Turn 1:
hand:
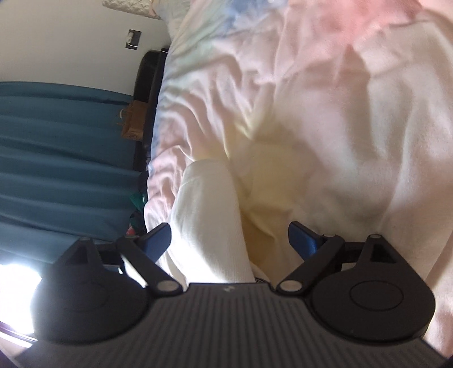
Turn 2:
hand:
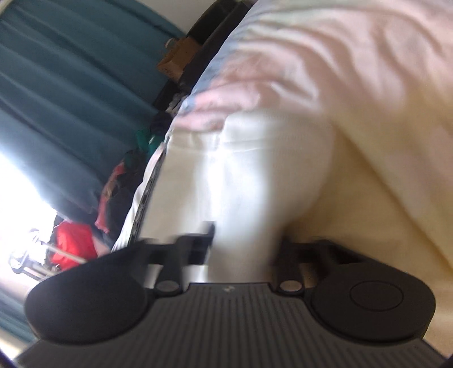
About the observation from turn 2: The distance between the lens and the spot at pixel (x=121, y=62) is 1.177m.
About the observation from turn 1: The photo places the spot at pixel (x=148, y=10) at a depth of 0.766m.
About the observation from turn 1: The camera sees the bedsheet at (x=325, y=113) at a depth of 0.117m.
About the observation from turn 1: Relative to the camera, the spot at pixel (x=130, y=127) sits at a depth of 1.365m.
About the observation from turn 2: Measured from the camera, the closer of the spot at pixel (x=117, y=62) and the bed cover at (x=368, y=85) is the bed cover at (x=368, y=85).
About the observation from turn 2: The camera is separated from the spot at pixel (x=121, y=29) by 1.118m.
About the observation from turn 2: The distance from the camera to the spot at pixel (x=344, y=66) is 0.167m.
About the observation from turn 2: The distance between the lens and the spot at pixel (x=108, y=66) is 1.133m.
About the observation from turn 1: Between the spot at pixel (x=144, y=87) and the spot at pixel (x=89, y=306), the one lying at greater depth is the spot at pixel (x=144, y=87).
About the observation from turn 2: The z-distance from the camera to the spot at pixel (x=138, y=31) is 1.188m.
